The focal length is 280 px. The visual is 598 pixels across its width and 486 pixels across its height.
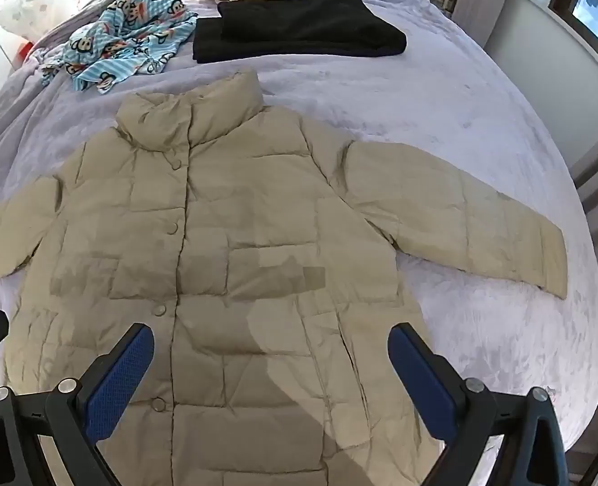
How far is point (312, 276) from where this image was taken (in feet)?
0.94

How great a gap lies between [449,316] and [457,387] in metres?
0.27

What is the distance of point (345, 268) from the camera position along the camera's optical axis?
291 mm

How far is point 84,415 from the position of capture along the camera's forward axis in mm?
46

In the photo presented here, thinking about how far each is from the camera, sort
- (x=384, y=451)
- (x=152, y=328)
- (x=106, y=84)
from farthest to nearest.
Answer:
(x=106, y=84) > (x=152, y=328) > (x=384, y=451)

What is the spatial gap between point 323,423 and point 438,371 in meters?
0.20

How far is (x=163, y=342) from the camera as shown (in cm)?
24.7

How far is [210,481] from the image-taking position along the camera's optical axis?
183 mm

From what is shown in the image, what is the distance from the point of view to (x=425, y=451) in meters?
0.21

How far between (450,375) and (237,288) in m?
0.24

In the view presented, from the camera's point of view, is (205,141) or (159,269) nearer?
(159,269)

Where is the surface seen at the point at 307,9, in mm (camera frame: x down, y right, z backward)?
(-561, 37, -497)

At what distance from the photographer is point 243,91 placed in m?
0.35

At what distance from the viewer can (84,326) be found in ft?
0.78

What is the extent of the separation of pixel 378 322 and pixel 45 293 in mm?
416

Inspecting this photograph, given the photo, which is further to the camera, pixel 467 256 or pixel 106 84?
pixel 106 84

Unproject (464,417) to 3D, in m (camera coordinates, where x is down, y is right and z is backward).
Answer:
(0.046, 0.046, -0.054)

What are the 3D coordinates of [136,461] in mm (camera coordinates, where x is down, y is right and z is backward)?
(224, -159, -179)

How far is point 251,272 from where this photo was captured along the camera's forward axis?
0.29 meters

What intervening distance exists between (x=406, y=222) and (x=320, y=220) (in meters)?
0.10

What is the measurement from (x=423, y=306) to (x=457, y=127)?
34.9 cm

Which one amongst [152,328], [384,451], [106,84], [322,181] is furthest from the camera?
[106,84]

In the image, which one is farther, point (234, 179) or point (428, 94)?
point (428, 94)
